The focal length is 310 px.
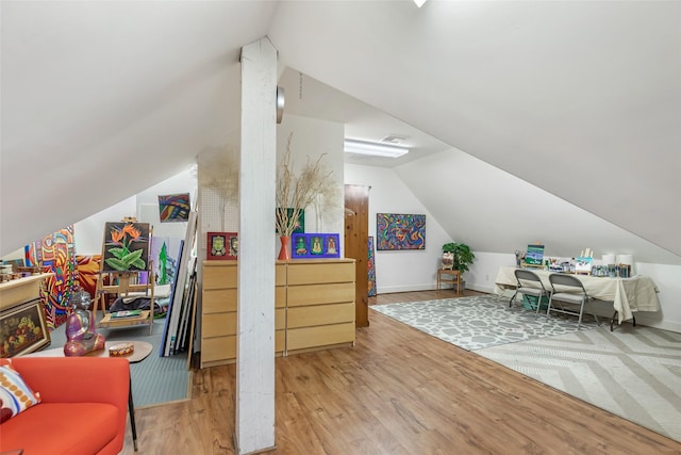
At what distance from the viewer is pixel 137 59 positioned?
1.23 m

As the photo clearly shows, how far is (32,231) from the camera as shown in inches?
84.0

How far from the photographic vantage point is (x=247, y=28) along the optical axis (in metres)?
1.76

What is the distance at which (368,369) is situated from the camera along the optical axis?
10.1 feet

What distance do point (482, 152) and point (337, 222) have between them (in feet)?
7.75

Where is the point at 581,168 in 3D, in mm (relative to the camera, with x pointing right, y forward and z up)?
(1222, 1585, 297)

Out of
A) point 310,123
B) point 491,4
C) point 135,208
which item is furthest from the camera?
point 135,208

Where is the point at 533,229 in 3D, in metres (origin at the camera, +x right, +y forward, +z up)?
(3.40, 5.51, -0.04)

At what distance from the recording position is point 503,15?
3.52ft

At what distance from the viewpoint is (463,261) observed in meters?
6.92

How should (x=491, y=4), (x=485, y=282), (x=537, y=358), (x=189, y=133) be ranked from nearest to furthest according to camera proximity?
1. (x=491, y=4)
2. (x=189, y=133)
3. (x=537, y=358)
4. (x=485, y=282)

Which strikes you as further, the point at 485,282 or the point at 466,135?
the point at 485,282

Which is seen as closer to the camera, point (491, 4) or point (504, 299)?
point (491, 4)

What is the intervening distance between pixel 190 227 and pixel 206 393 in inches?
72.3

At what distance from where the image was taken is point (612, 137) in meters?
1.29

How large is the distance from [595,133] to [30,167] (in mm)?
2403

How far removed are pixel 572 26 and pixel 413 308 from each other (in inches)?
197

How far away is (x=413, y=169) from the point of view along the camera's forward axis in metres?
6.45

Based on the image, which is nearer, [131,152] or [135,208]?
[131,152]

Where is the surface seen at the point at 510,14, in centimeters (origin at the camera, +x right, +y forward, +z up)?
(58, 106, 72)

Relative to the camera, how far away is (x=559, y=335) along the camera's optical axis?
4117 millimetres

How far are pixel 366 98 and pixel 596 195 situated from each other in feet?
4.99

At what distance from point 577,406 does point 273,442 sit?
2287 mm
